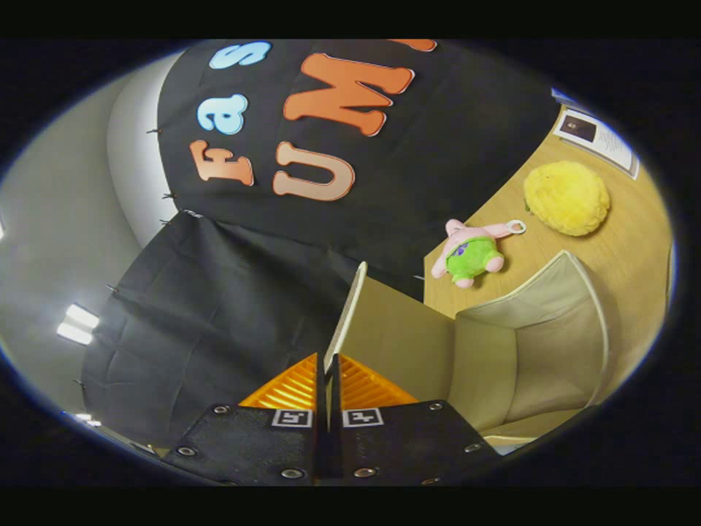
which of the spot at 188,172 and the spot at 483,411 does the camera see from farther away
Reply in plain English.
When the spot at 188,172 and the spot at 483,411 are compared by camera distance, the farther is the spot at 188,172.

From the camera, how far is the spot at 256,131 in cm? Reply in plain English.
The spot at 256,131 lies at roughly 65.4 cm from the camera.

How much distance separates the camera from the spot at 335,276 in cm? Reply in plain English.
The estimated depth of the spot at 335,276 from the camera is 114.7 cm.

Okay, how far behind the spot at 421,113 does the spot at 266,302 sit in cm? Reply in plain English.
The depth of the spot at 266,302 minus the depth of the spot at 421,113 comes out to 42.0 cm.

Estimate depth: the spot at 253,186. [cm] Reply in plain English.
In camera coordinates, the spot at 253,186 has a depth of 85.8 cm.

